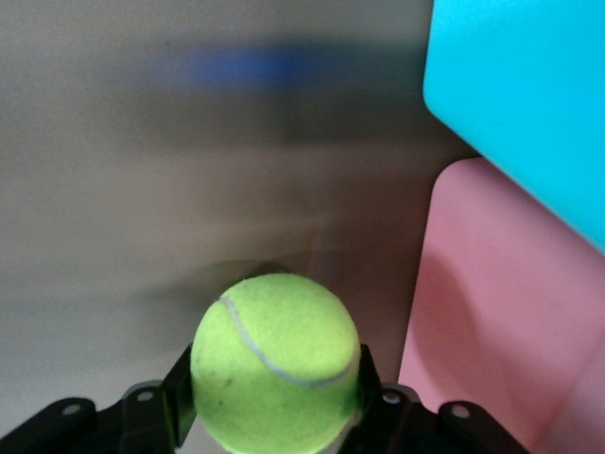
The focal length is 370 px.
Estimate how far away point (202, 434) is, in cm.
20.4
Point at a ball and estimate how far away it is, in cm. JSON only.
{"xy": [275, 362], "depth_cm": 11.7}
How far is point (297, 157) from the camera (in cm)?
13.0
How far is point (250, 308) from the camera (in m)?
0.127
